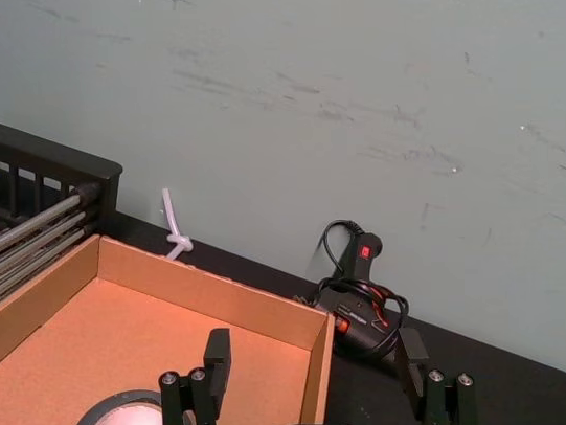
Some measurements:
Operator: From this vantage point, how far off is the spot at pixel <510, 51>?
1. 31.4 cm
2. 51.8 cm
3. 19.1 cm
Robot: 1
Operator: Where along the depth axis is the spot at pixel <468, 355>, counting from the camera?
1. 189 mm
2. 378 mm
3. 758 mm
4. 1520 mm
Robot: 2
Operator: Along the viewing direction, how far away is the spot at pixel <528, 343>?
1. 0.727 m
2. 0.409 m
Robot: 2
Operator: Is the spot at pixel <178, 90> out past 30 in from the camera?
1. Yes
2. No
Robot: 2
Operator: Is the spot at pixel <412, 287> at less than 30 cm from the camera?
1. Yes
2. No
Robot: 2
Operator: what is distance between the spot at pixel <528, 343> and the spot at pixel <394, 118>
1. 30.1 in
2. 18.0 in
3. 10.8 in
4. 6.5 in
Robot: 3
